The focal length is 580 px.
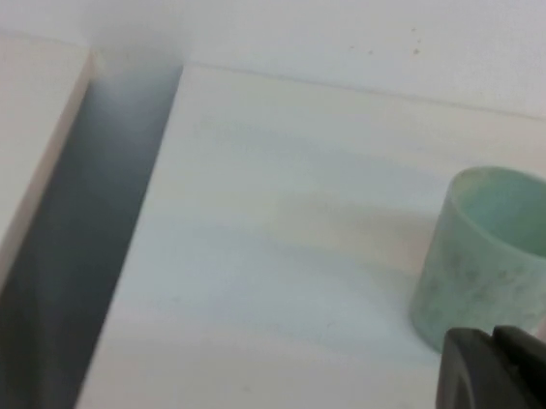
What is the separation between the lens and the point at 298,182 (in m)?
0.44

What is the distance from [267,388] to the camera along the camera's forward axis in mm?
299

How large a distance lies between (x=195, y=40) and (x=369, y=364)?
373 millimetres

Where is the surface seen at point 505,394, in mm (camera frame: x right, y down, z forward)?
(33, 27, 84)

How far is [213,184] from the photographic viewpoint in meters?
0.43

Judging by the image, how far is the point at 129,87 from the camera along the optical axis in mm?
599

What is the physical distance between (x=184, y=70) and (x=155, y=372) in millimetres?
357

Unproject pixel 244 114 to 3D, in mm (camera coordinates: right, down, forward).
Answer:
(-25, -79, 516)

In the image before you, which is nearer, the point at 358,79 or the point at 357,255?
the point at 357,255

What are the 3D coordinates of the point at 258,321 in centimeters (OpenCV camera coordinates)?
(-0.8, 6.7, 33.2)

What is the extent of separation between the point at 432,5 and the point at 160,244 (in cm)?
34.4

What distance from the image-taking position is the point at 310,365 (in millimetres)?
313

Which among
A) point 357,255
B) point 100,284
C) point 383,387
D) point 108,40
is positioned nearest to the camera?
point 383,387

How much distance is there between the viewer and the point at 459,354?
3.94 inches

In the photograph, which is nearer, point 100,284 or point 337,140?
point 337,140

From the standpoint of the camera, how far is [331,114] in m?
0.54

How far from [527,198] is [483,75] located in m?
0.28

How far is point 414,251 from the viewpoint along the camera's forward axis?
397mm

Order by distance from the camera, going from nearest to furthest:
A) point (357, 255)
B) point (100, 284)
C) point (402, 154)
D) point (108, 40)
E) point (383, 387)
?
point (383, 387) < point (357, 255) < point (402, 154) < point (108, 40) < point (100, 284)

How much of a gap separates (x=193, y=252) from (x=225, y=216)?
0.04m

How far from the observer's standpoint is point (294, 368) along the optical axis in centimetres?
31.0

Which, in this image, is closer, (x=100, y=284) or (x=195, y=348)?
(x=195, y=348)

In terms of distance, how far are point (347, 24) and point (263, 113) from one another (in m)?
0.12
